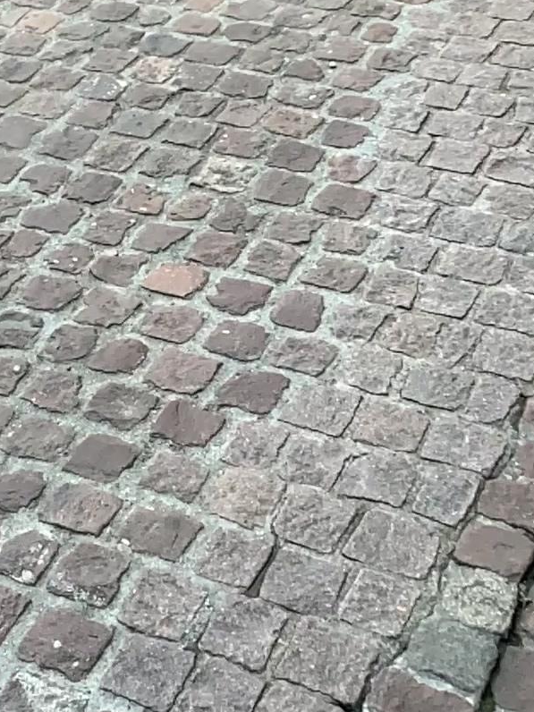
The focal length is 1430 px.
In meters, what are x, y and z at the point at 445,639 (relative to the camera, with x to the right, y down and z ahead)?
(0.22, 0.35, 1.82)

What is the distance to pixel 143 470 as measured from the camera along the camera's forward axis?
6.75ft

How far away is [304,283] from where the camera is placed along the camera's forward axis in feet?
7.92

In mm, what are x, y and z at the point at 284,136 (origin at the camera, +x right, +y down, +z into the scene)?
(34, -432, 2786)

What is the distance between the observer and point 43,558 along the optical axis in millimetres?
1930

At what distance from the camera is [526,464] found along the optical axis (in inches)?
81.0

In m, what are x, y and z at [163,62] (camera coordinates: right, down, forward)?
(-0.22, -0.63, 3.04)

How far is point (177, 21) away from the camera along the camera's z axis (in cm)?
319

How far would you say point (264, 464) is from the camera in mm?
2066

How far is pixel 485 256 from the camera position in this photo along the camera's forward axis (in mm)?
2452

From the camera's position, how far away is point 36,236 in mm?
2550

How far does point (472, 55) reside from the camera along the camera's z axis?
9.85 feet
